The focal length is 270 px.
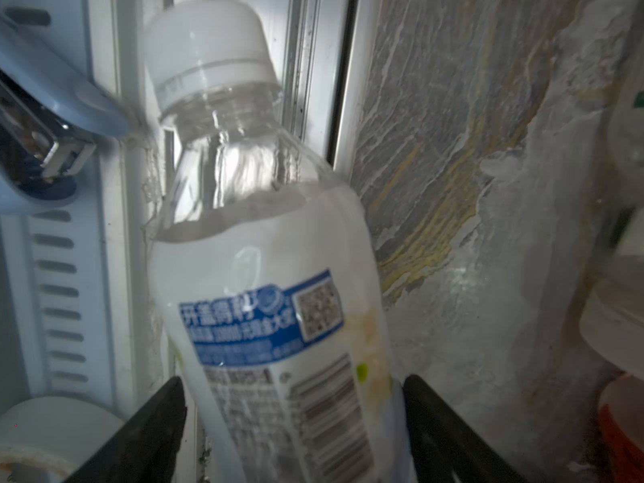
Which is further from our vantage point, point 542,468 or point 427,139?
point 542,468

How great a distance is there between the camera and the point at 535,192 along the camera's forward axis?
0.378 feet

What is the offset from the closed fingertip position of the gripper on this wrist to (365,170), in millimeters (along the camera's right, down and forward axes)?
(28, -75, 12)

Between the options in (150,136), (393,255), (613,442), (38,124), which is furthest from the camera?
(613,442)

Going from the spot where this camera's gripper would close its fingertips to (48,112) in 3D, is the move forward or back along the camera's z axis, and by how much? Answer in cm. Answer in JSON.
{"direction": "back", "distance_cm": 2.4}

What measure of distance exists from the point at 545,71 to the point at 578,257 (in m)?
0.071

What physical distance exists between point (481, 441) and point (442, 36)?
114 millimetres

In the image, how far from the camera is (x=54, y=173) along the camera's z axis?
7.7cm

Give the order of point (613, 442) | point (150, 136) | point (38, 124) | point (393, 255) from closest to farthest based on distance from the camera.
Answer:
1. point (38, 124)
2. point (150, 136)
3. point (393, 255)
4. point (613, 442)

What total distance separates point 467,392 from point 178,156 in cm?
16.4

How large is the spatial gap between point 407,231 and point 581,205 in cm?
6.8

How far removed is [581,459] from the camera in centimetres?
15.8

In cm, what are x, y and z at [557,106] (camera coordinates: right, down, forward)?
(8.4, -4.6, 10.7)

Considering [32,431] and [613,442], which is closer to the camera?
[32,431]

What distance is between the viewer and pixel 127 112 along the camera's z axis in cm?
8.7

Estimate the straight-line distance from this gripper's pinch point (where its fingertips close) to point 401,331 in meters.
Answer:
0.058

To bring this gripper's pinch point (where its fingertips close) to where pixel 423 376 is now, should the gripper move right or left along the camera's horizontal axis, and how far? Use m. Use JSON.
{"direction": "right", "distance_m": 0.059}

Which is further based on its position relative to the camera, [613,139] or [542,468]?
[542,468]

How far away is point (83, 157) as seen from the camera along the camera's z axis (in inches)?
3.26

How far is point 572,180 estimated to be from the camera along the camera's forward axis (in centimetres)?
11.5

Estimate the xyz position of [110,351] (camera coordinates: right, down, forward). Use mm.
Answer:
(-99, 48, 117)

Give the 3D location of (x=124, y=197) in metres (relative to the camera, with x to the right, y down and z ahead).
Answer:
(-0.079, -0.016, 0.099)

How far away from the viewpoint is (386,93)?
10.0 centimetres

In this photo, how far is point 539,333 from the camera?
0.439 feet

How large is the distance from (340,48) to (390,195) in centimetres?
5.3

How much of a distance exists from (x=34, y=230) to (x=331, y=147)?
126 millimetres

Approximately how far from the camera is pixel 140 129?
0.306ft
